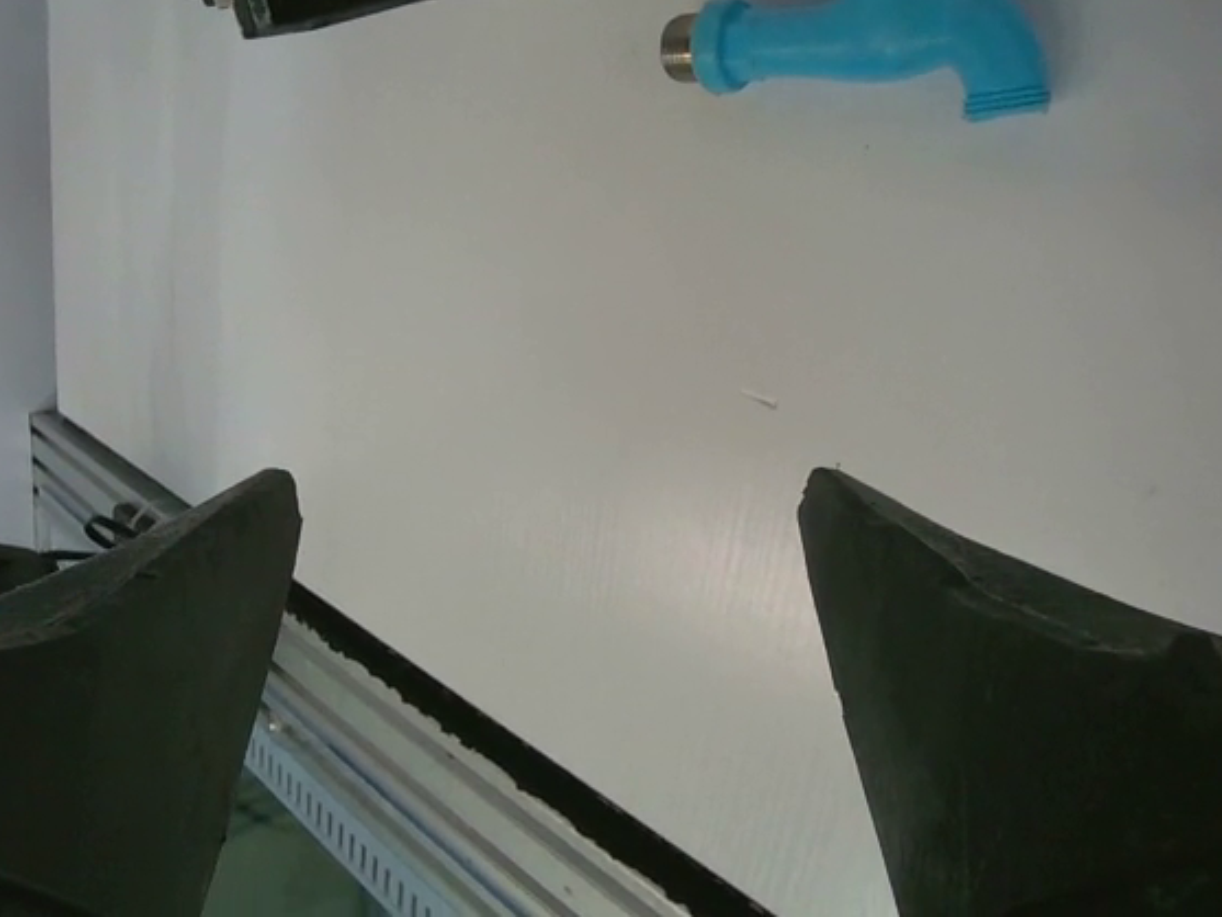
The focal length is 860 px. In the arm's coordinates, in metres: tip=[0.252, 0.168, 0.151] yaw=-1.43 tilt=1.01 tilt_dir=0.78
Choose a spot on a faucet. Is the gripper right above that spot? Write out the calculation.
Faucet: at (918, 12)
Where the gripper would land: (879, 394)
Offset right in the image ≈ 0.013 m
Offset up in the image ≈ 0.101 m
Image right, in the arm's axes = (cos(yaw), sin(yaw)) = (cos(-1.43), sin(-1.43)) = (0.140, -0.990)
Image up, in the arm's axes = (-sin(yaw), cos(yaw)) = (0.990, 0.140)
Move = offset right * image right + offset up * image up = 0.013 * (0.140, -0.990) + 0.101 * (0.990, 0.140) = (0.102, 0.001) m
Goal = tip + move = (0.252, 0.168) + (0.102, 0.001) = (0.354, 0.169) m
Length of the move = sqrt(0.102^2 + 0.001^2) = 0.102 m
Lined up (within 0.02 m)? 0.102 >= 0.02, so no
